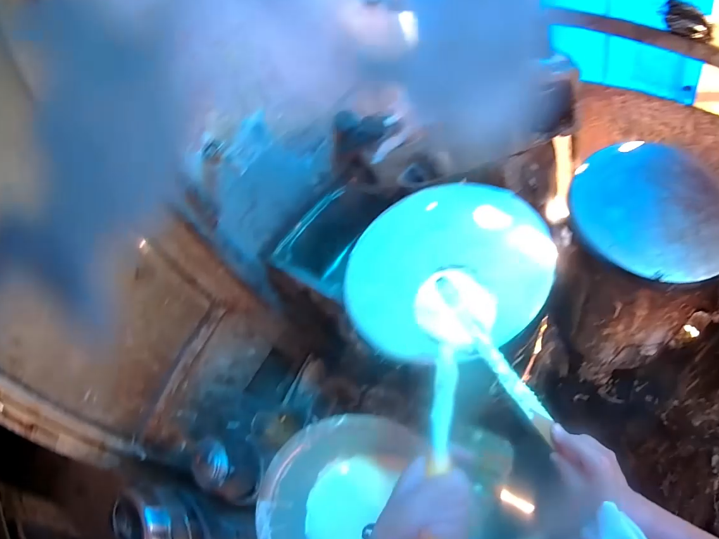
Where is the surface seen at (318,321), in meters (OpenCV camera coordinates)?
(-0.151, 0.183, 1.388)

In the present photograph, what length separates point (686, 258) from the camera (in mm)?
485

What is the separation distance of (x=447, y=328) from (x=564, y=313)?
65.8 centimetres

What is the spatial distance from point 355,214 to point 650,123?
91.9cm

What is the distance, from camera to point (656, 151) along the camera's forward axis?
2.055ft

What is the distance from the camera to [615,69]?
75.4 centimetres

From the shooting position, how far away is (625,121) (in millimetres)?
818

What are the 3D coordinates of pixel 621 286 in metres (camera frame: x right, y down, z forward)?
(0.484, 0.031, 0.608)

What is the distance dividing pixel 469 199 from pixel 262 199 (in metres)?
0.613

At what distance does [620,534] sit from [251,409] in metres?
1.370

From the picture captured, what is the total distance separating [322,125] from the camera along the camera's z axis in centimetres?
111.7

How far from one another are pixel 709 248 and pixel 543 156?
48.0 centimetres

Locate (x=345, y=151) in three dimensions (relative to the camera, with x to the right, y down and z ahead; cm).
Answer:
(-5.7, -35.4, 115.3)

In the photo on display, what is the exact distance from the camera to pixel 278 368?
1.439 meters

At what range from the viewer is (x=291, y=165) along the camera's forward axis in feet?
3.583

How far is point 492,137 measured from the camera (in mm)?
787

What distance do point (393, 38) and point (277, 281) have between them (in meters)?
0.844

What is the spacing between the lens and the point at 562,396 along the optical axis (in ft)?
3.241
